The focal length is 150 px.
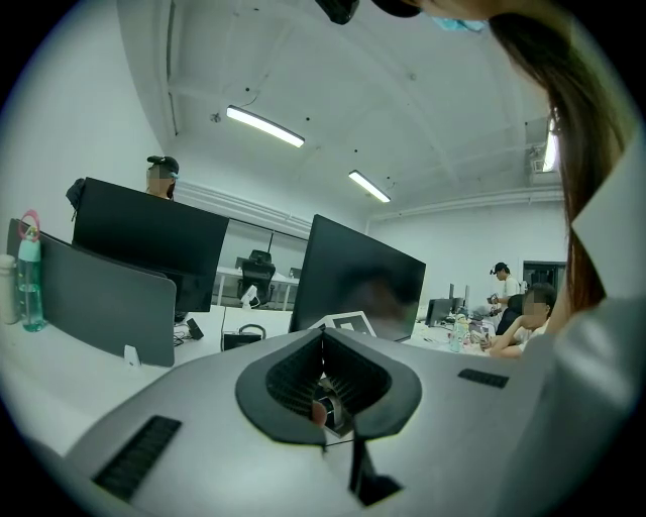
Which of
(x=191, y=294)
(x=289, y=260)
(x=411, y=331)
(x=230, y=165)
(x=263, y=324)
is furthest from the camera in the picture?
(x=289, y=260)

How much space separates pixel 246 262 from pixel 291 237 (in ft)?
5.44

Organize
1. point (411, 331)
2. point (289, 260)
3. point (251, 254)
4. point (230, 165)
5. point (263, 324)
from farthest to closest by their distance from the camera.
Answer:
point (289, 260), point (230, 165), point (251, 254), point (263, 324), point (411, 331)

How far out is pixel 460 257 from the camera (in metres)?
2.36

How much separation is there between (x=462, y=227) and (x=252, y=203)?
412.1 centimetres

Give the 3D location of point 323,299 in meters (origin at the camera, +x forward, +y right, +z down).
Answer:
(0.341, 0.004, 0.099)

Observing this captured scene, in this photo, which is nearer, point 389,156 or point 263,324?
point 263,324

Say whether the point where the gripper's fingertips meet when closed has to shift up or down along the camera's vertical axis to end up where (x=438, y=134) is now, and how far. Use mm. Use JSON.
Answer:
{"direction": "up", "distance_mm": 1969}

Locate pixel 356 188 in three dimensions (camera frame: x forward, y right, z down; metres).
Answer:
(3.648, 0.886, -1.731)

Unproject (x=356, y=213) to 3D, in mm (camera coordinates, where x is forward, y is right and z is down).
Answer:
(4309, 1017, -1248)

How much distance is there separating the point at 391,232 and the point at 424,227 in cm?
87.3

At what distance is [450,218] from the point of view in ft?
8.57

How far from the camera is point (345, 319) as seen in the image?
0.602ft

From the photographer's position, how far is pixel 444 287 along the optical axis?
2.52 metres

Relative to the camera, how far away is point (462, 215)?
2.40 m

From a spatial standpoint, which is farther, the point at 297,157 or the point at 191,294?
the point at 297,157

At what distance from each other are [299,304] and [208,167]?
349.8 cm

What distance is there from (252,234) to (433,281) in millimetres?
4007

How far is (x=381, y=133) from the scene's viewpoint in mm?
2043

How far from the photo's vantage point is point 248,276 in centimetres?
221.0

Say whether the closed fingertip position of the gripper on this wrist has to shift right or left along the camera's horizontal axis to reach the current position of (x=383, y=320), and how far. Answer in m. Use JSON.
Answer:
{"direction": "right", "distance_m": 0.199}

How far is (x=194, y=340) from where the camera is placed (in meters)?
0.42

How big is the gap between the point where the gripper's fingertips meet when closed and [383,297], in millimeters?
406

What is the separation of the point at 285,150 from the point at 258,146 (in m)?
0.55

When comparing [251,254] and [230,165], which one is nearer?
[251,254]

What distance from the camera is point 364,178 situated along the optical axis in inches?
99.03

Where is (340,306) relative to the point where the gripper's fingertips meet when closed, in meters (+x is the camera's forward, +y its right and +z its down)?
(0.259, 0.039, 0.072)
